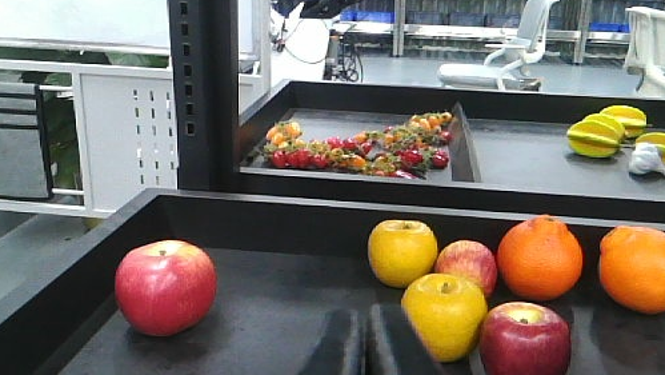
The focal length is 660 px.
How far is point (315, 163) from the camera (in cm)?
118.9
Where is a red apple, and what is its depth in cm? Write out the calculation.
Position in the image: (164, 278)
Opposite edges: (115, 288), (215, 288)
Apparent span = 215 - 115 = 100 px
True span: about 9.2 cm
Distance from the camera = focal length * true span / apparent span = 660 * 9.2 / 100 = 60.7 cm
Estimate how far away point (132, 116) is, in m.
1.910
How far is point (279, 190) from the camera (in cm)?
94.2
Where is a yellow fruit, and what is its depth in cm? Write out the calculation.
Position in the image: (447, 308)
Opposite edges: (429, 274), (470, 352)
Apparent span = sqrt((470 - 429)^2 + (352 - 274)^2) = 88 px
True span: about 8.2 cm
Distance from the camera = focal length * true span / apparent span = 660 * 8.2 / 88 = 61.5 cm
